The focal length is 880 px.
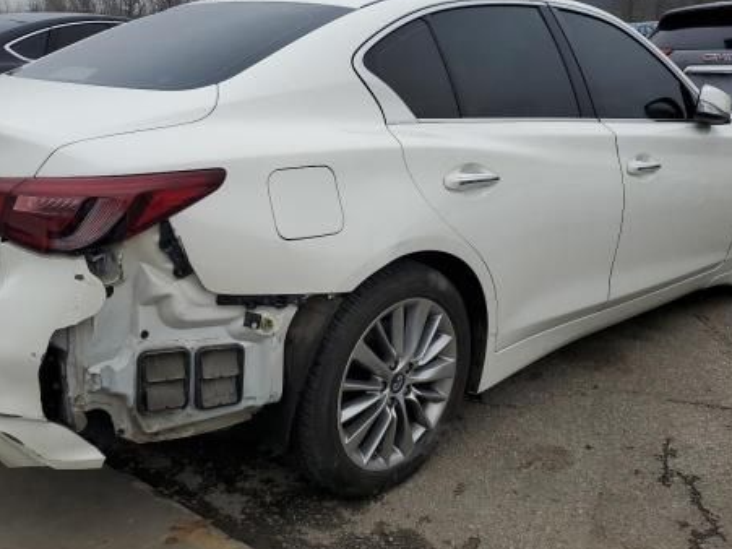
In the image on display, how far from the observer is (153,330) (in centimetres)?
219

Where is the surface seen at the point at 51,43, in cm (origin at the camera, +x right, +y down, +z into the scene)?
(-243, -178, 662)

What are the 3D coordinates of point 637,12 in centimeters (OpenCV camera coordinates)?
(1250, -1211, 4058)

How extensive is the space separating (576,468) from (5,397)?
1.90 m

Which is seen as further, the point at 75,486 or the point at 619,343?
the point at 619,343

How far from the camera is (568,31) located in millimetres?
3499

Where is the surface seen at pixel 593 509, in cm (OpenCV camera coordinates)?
(72, 74, 282)

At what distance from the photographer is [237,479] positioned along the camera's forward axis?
2946 mm

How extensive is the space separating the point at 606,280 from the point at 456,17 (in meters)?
1.20

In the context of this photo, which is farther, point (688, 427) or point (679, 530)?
point (688, 427)

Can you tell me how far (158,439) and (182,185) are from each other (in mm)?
694

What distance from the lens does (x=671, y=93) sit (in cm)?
392

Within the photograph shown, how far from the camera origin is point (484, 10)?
3.19 m

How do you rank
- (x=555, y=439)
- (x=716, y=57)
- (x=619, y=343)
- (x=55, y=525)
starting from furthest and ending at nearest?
(x=716, y=57), (x=619, y=343), (x=555, y=439), (x=55, y=525)

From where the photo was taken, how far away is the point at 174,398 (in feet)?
7.43

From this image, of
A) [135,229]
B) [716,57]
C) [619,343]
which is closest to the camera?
[135,229]

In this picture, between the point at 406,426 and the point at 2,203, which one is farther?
the point at 406,426

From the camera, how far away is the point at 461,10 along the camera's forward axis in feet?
10.2

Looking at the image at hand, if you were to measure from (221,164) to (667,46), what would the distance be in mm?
5565

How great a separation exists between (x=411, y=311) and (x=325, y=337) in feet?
1.22

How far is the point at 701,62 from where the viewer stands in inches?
258

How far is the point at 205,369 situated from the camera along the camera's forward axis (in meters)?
2.27

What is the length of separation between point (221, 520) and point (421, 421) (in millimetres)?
722
